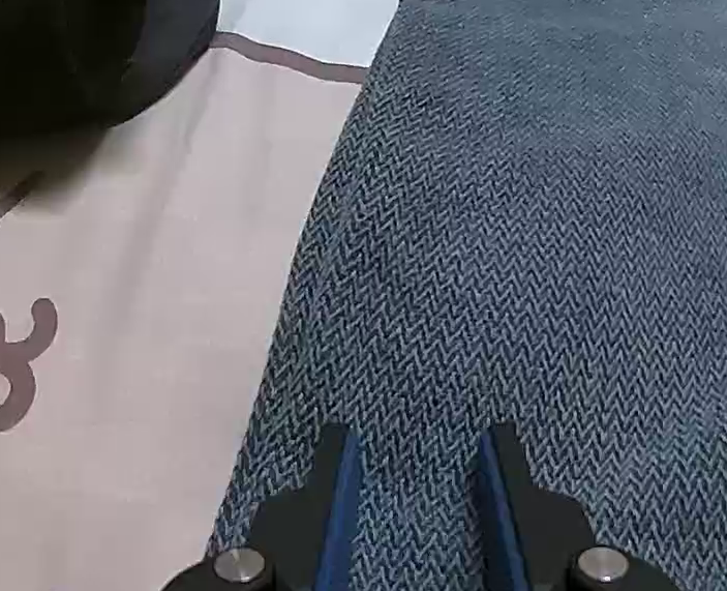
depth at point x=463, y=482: 12.1 cm
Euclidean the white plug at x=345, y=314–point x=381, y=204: White plug not found
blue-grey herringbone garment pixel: x=705, y=154
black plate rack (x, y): No black plate rack in this image
